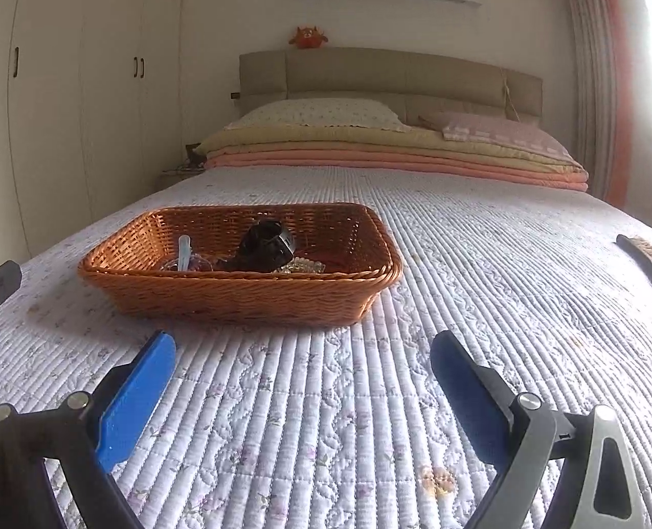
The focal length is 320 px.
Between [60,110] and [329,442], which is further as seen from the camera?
[60,110]

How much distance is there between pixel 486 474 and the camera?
134 mm

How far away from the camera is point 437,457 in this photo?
0.492ft

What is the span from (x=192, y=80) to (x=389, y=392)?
85.93 inches

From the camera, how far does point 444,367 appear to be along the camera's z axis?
0.099m

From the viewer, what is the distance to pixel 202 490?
0.417ft

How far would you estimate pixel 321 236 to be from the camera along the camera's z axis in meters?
0.379

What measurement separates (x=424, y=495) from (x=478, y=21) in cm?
224.5

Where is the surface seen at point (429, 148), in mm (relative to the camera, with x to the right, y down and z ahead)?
(404, -441, 1118)

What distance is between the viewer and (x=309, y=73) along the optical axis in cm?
151.7

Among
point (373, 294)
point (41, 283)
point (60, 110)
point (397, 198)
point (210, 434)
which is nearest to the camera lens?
point (210, 434)

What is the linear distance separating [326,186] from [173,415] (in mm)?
717

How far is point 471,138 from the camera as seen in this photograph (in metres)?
1.090

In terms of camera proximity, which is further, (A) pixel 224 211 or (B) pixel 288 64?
(B) pixel 288 64

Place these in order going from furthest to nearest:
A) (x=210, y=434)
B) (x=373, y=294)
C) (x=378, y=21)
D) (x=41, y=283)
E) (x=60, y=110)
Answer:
(x=378, y=21) > (x=60, y=110) > (x=41, y=283) > (x=373, y=294) > (x=210, y=434)

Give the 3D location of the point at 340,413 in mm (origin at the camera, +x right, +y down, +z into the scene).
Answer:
(10, 95, 185)

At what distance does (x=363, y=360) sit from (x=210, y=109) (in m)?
2.043

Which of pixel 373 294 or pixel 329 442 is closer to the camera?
pixel 329 442

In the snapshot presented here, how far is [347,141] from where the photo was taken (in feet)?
3.731

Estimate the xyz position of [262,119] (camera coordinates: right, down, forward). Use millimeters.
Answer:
(-250, -585, 1160)

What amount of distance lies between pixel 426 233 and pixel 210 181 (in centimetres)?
66.9

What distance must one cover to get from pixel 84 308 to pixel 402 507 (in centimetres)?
33.6

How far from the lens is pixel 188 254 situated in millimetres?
301
